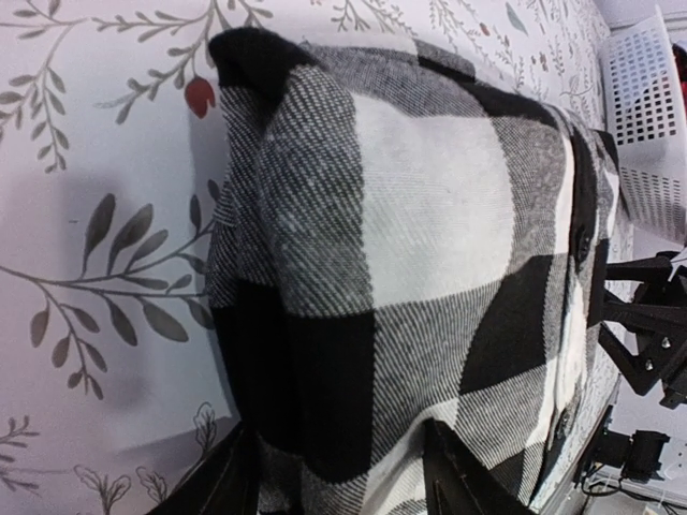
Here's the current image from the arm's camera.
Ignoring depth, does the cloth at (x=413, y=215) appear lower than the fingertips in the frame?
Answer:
No
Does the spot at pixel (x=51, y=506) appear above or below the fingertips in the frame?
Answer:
Below
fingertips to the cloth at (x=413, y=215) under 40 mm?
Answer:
No
